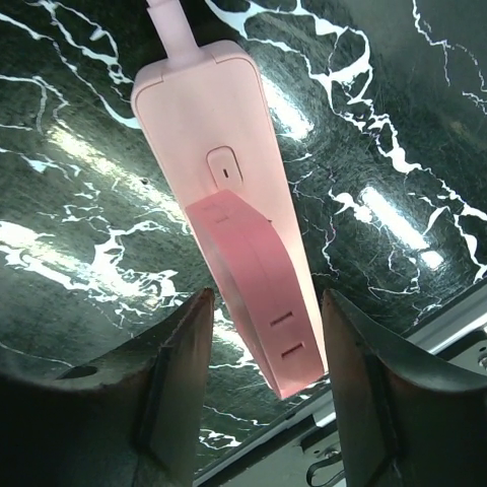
1. Is the pink power strip located at <212, 123> on the gripper's right or left side?
left
2. How far forward must the end effector still travel before its fingertips draw level with the pink power strip located at <212, 123>, in mm? Just the number.
40
